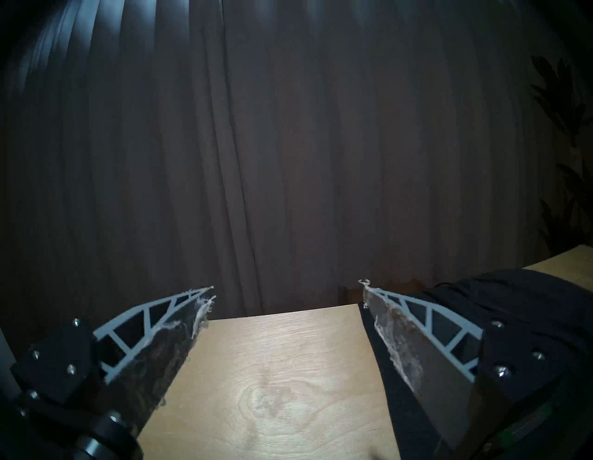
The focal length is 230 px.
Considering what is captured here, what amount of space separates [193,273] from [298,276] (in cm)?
51.0

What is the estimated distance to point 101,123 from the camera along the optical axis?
913 millimetres

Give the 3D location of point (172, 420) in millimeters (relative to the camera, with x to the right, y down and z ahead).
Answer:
(-137, 217, 211)

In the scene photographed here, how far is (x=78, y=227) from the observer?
1.016 metres

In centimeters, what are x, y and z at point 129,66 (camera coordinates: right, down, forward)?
(-76.8, -76.1, 86.4)

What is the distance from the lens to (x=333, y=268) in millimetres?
1105

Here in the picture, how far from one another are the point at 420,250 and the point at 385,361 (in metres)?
0.962

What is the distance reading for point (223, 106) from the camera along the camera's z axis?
917 millimetres

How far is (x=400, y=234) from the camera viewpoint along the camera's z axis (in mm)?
1067

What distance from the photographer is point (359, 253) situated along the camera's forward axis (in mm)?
1098

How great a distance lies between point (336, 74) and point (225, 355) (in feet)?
3.612

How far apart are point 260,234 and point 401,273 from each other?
0.730 metres

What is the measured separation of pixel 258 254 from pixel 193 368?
773 mm

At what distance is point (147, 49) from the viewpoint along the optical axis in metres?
0.852

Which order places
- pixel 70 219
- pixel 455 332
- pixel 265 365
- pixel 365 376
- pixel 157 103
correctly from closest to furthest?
pixel 455 332, pixel 365 376, pixel 265 365, pixel 157 103, pixel 70 219

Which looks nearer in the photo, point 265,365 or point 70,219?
point 265,365

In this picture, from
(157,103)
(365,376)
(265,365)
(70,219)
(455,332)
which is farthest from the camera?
(70,219)

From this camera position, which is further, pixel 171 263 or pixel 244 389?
pixel 171 263

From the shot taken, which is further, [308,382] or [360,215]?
[360,215]

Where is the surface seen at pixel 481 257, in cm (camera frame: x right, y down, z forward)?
(97.5, 14.6, 104.4)

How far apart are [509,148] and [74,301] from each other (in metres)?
2.552

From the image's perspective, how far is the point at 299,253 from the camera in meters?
1.085

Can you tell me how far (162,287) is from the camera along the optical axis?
1.083 metres
